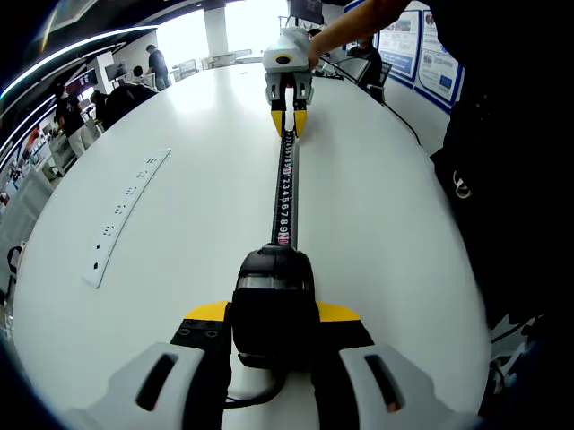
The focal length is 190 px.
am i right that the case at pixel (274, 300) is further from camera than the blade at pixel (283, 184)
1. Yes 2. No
2
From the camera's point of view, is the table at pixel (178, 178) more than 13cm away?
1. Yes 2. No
1
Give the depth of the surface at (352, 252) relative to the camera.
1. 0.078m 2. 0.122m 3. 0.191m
3
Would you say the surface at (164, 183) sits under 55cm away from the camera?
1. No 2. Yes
2
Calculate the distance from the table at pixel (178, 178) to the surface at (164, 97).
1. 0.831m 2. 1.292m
1
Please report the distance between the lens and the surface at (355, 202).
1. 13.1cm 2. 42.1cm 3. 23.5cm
3
